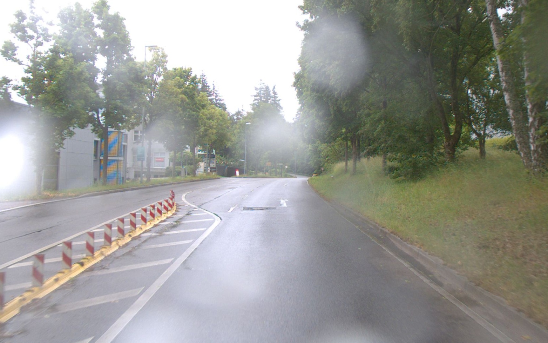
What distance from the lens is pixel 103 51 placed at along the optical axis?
1152 inches

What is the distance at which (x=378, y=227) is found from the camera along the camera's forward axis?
12582 millimetres

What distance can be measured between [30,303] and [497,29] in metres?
13.2

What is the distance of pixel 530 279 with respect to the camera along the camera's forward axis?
635 cm

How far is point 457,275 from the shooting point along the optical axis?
23.4 feet

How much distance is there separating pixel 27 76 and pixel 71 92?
9.26ft

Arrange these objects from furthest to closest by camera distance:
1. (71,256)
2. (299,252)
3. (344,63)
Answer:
(344,63)
(299,252)
(71,256)

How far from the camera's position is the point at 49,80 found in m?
24.0

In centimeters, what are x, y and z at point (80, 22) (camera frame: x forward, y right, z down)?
(2940, -996, -730)

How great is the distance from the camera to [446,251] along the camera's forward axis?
27.5 ft

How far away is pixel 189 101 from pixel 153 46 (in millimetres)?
9474

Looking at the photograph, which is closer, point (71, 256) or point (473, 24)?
point (71, 256)

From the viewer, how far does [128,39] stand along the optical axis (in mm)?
30629

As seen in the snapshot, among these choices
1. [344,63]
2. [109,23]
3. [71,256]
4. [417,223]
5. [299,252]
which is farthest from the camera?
[109,23]

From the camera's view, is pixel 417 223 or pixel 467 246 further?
pixel 417 223

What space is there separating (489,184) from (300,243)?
5.74 m

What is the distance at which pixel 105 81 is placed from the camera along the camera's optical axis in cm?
3096

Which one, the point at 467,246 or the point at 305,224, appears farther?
the point at 305,224

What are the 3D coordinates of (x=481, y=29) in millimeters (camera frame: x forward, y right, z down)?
(18142, 6790, -4418)

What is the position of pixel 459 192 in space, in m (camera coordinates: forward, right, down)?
(15.28, 5.05, 0.56)

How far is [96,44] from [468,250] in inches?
993

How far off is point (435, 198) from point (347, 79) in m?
10.6

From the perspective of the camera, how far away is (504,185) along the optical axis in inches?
497
